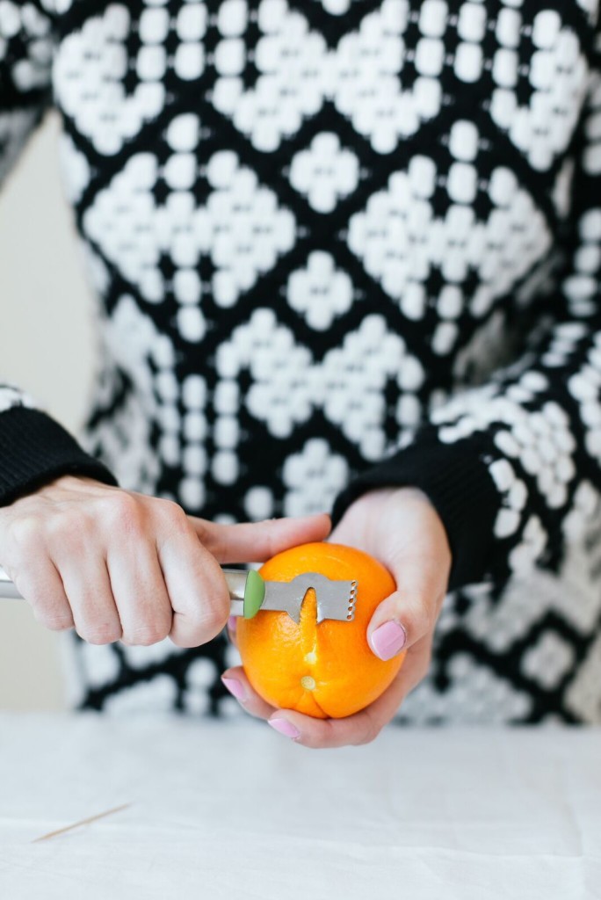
> farther from camera: point (317, 285) than the wooden toothpick @ (82, 823)? Answer yes or no.
Yes
> So how far away from us is the orange @ (322, 647) in this picture (cm)? Just the number.
61.3
> Order point (510, 191) and the zester blade @ (324, 593) by distance to the camera: which is closest?
zester blade @ (324, 593)
> For this image, determine the depth of point (118, 418). Give it in cm. Just the number.
84.0
> Give me the range from the camera to point (206, 666). Give it in cm. Just the number.
80.4
> Find the real distance, not the image one, between the orange @ (322, 647) and the zester blade @ (324, 593). Give it in cm. Just the number.
2.4
